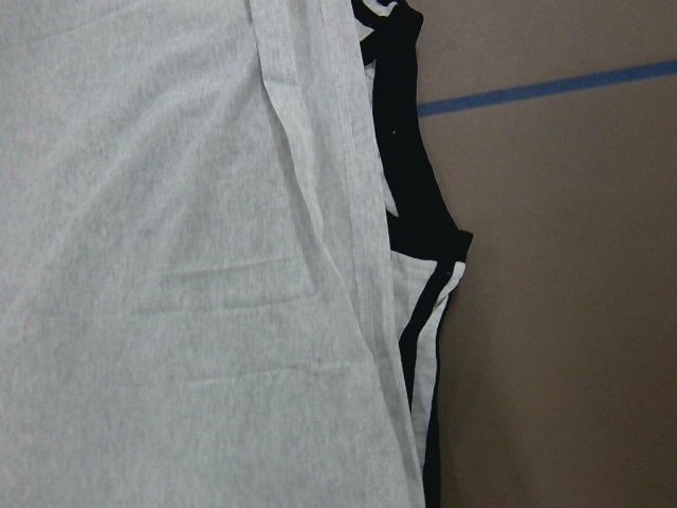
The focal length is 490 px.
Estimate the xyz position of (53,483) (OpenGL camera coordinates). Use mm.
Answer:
(-164, -132, -279)

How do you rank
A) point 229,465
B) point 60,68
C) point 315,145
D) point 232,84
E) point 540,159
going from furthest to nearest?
point 60,68 → point 232,84 → point 315,145 → point 540,159 → point 229,465

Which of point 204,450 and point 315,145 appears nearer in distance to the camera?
point 204,450

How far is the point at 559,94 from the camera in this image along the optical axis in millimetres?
311

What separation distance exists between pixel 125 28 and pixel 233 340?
256 millimetres

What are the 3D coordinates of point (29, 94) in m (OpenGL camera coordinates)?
(-0.231, 0.117, -0.362)

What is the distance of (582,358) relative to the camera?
265 millimetres

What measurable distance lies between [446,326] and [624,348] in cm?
9.4

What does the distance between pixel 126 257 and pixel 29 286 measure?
66 mm

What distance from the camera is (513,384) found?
10.47 inches

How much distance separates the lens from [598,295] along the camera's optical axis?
0.897 ft

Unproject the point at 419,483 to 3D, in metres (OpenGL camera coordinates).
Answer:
(0.042, -0.121, -0.257)

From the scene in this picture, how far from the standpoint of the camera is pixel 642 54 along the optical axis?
0.313 meters

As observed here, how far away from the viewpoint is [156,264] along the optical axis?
311 mm

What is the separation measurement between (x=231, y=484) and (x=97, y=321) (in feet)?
0.426

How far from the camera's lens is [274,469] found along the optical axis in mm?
267

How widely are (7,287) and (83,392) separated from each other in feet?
0.302

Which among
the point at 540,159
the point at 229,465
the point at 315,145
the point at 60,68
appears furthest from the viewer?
the point at 60,68

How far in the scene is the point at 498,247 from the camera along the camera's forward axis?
0.288 metres

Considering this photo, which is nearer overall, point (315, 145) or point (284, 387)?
point (284, 387)

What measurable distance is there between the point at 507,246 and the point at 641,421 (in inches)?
4.48

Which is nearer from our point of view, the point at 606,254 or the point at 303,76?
the point at 606,254

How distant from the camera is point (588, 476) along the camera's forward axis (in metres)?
0.248
